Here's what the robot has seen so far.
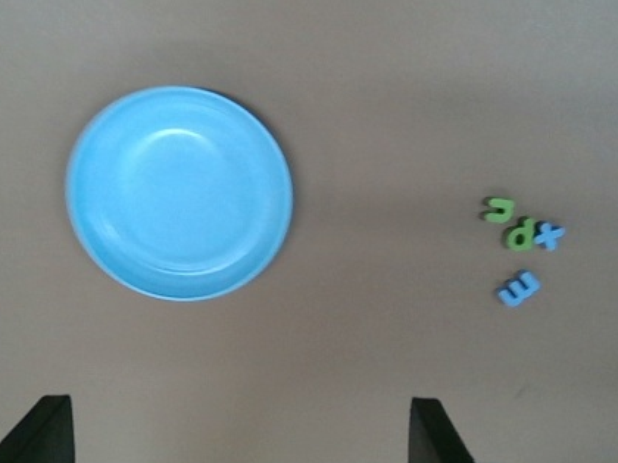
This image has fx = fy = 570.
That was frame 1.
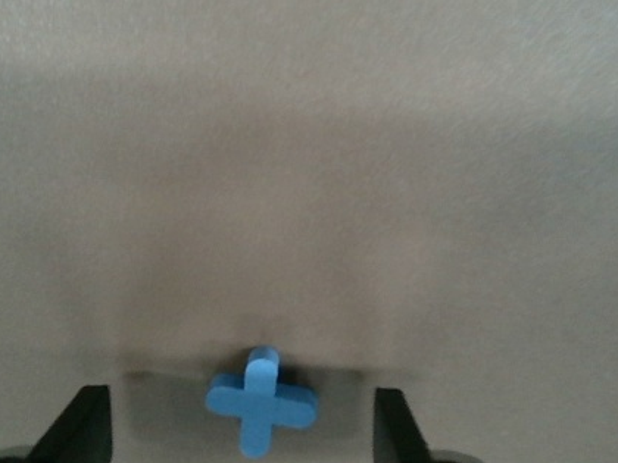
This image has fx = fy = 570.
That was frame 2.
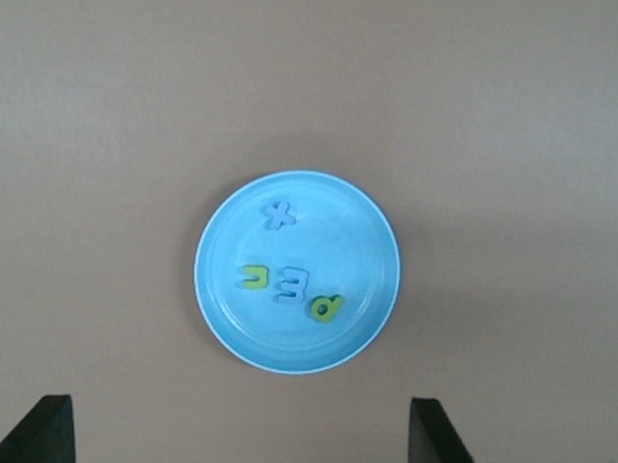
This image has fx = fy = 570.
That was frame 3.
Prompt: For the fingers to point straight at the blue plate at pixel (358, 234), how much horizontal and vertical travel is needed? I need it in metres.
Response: Right by 0.091 m / up by 0.007 m

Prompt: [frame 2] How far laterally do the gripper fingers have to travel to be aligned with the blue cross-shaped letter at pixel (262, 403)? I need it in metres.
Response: Right by 0.007 m

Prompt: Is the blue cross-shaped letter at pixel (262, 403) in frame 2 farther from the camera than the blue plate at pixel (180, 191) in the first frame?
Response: No

